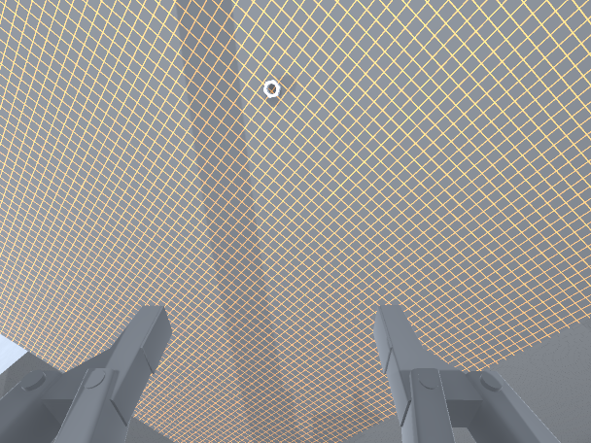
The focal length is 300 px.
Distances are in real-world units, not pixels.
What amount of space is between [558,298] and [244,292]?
337 millimetres

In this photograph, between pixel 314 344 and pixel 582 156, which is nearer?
pixel 582 156

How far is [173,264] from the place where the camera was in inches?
14.26

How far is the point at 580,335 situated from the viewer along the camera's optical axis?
1.193 metres

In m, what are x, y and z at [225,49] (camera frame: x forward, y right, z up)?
(0.257, -0.059, 0.147)

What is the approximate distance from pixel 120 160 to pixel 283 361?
31.6 centimetres

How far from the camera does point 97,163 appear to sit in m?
0.322

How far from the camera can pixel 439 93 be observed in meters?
0.246

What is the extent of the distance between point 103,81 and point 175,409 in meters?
0.483

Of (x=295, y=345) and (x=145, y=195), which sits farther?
(x=295, y=345)

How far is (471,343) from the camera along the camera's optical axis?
343 millimetres

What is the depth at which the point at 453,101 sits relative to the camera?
0.247m

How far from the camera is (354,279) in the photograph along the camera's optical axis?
13.06 inches

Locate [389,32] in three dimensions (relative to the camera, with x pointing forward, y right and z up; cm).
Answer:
(23.5, 7.3, 14.7)

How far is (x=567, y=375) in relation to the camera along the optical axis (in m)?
1.282

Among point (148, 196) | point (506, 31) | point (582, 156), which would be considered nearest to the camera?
point (506, 31)

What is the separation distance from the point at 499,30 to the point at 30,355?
100.86 inches
